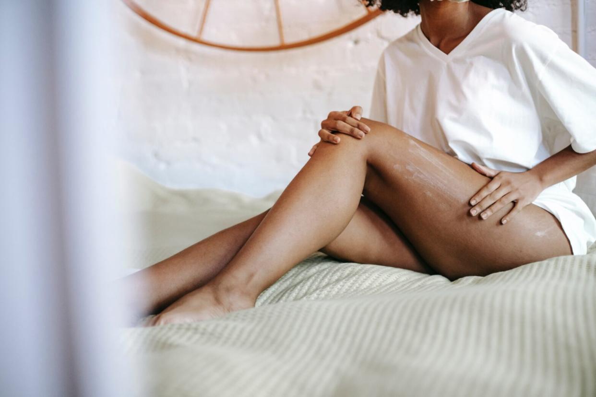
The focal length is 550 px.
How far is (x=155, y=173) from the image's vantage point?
1997 mm

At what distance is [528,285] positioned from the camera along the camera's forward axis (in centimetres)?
54

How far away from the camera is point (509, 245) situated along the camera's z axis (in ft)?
2.53

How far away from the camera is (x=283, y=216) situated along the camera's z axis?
2.40 ft

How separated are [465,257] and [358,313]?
338 millimetres

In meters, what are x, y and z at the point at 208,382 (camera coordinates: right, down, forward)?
(-0.06, 0.13, 0.39)

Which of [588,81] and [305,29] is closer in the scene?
[588,81]

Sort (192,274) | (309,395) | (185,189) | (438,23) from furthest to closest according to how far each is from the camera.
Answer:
(185,189) > (438,23) > (192,274) > (309,395)

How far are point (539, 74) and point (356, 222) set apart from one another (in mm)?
354

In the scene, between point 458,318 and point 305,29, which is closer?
point 458,318

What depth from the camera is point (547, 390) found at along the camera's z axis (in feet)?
1.23

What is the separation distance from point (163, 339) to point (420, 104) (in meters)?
0.69

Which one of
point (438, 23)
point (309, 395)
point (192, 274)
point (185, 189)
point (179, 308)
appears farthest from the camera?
point (185, 189)

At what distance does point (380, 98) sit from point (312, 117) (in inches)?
28.0

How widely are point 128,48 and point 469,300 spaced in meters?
1.73

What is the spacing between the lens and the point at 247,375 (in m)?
0.41

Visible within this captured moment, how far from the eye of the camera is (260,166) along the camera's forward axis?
6.23 feet

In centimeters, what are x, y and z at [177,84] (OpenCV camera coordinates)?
(-43, -41, 197)

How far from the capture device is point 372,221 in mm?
885

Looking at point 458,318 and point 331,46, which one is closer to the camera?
point 458,318

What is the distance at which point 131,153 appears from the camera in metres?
2.02

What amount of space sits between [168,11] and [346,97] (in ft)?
2.35

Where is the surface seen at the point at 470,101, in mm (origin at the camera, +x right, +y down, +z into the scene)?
(279, -157, 895)
